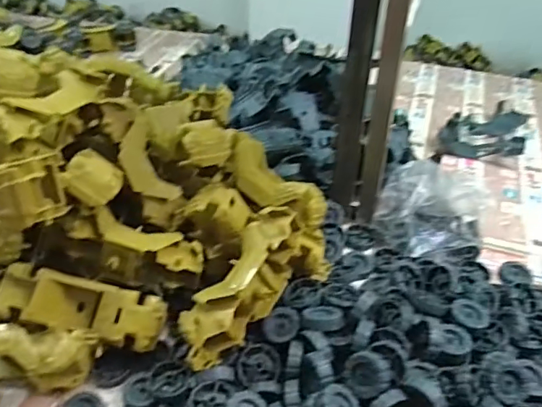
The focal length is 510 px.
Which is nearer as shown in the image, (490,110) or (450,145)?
(450,145)

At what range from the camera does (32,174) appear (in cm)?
40.9

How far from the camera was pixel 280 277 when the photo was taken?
1.715ft

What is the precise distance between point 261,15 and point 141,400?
1717mm

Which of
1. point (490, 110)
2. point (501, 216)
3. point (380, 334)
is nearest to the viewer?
point (380, 334)

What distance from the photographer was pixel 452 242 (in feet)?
2.059

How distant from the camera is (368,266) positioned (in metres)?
0.613

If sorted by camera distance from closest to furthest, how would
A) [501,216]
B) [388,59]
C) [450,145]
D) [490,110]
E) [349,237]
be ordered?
[388,59] < [349,237] < [501,216] < [450,145] < [490,110]

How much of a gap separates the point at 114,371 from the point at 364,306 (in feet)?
0.855

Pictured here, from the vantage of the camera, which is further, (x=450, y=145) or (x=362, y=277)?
(x=450, y=145)

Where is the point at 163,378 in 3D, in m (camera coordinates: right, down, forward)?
(-0.103, 0.169, 0.486)

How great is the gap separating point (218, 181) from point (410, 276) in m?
0.252

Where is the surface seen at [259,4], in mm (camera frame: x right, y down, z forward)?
(-45, -764, 1947)

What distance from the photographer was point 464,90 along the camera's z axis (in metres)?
1.017

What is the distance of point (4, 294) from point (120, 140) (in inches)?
7.70

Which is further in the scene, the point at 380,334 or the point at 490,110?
the point at 490,110

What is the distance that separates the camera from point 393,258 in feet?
2.044

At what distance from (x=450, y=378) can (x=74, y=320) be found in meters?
0.376

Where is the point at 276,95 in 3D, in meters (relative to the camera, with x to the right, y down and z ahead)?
(0.009, -0.163, 0.770)

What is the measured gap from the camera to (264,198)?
1.957 feet

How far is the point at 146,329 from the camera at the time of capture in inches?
19.84

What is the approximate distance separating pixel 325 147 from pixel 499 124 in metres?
0.382

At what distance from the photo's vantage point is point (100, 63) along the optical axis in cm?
65.3
